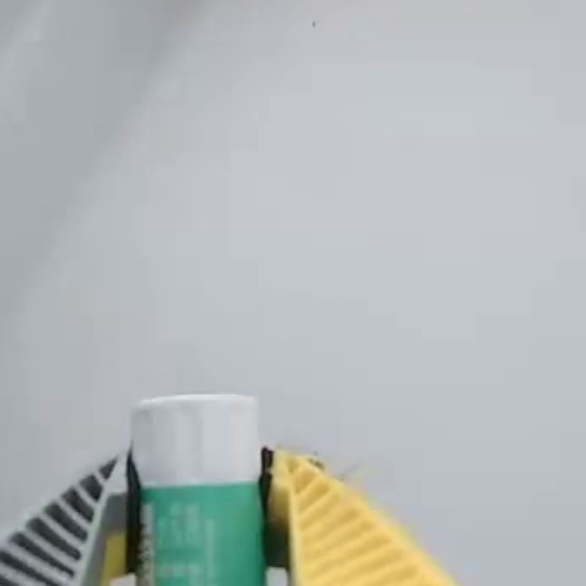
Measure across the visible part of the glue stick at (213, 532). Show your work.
Actual size ≈ 1.8 cm
Edges: (141, 534), (262, 531)
Size in the image = √((262 - 141)² + (534 - 531)²) = 121 px
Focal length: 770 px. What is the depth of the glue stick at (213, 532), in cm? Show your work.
Distance = focal length · actual size / size in the image = 770 · 1.8 / 121 = 11.5 cm
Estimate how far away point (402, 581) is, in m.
0.091
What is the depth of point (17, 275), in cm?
151.4
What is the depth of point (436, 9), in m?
1.125
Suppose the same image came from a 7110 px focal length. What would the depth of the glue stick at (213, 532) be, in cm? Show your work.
Distance = focal length · actual size / size in the image = 7110 · 1.8 / 121 = 105.8 cm
